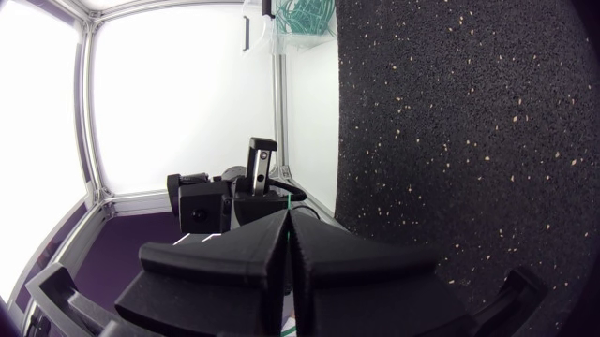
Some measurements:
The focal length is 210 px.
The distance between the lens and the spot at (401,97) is 27.8 centimetres.
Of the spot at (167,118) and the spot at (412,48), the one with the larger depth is the spot at (167,118).
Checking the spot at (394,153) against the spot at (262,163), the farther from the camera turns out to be the spot at (394,153).
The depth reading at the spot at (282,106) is 75.9 centimetres.
